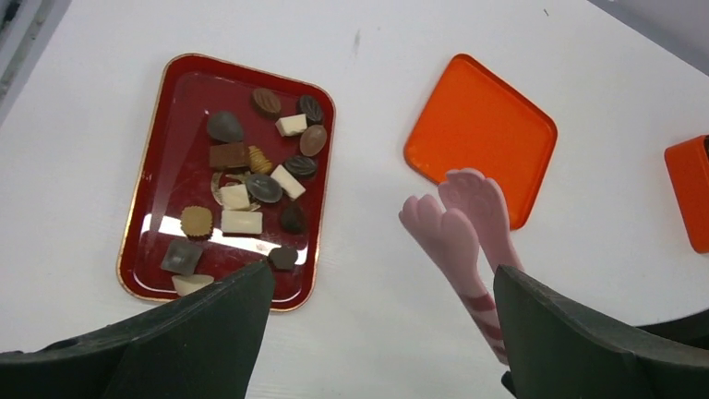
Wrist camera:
> Width across the chocolate seen at x=223, y=126, please. Round it. Tell me briefly.
roughly 0.03m
> Please estimate how far the red tray seen at x=208, y=85 lies from the cropped orange compartment tray seen at x=482, y=129. Round it. Tell me briefly.
Around 0.33m.
